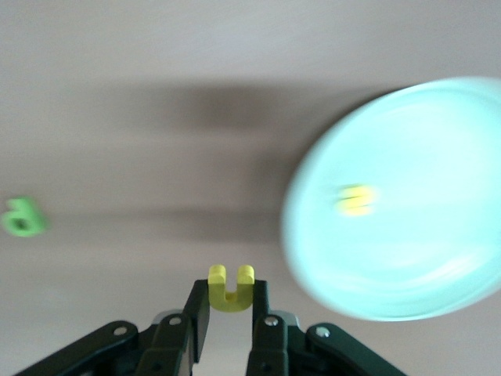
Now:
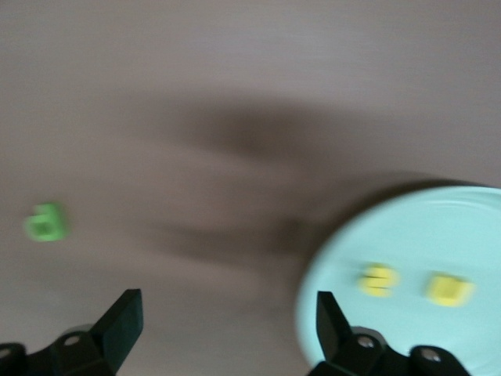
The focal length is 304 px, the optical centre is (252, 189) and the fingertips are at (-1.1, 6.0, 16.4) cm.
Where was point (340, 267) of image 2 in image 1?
[320, 196]
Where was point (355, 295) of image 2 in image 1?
[339, 220]
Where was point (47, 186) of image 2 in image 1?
[15, 180]
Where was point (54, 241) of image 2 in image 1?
[36, 236]
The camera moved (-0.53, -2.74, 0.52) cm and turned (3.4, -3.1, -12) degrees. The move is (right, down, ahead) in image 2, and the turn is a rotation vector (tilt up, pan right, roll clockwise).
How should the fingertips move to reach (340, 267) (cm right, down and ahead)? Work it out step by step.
In image 1: (320, 196)
Lens distortion: small
Corrected for the turn = (320, 196) rotated by (-3.4, 3.1, 12) degrees = (333, 230)
Disparity in y = 230 - 267 = -37 px
Pixels from centre = 230 - 189 = 41 px
Depth = (focal length * move down - pixels from centre * move ahead) / disparity = (304 * (-2.74) - 41 * 0.52) / (-37) = (-832.96 - 21.32) / (-37) = -854.28 / (-37) = 23.1 cm
Right of the camera = (x - centre x) * depth / focal length = (340 - 252) * 23.1 / 304 = 6.7 cm
Down from the camera = (y - centre y) * depth / focal length = (267 - 189) * 23.1 / 304 = 5.9 cm
Offset = (right, down, depth) - fingertips = (6.7, 5.9, 23.1) - (-1.1, 6.0, 16.4) = (7.8, -0.1, 6.7) cm
Would the fingertips close on that exact spot? no
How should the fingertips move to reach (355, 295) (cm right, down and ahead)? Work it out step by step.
In image 1: (339, 220)
Lens distortion: small
Corrected for the turn = (339, 220) rotated by (-3.4, 3.1, 12) degrees = (347, 259)
Disparity in y = 259 - 295 = -36 px
Pixels from centre = 259 - 189 = 70 px
Depth = (focal length * move down - pixels from centre * move ahead) / disparity = (304 * (-2.74) - 70 * 0.52) / (-36) = (-832.96 - 36.4) / (-36) = -869.36 / (-36) = 24.1 cm
Right of the camera ≈ 8.3 cm
Down from the camera ≈ 8.5 cm
Offset = (right, down, depth) - fingertips = (8.3, 8.5, 24.1) - (-1.1, 6.0, 16.4) = (9.4, 2.5, 7.7) cm
Would the fingertips close on that exact spot? no
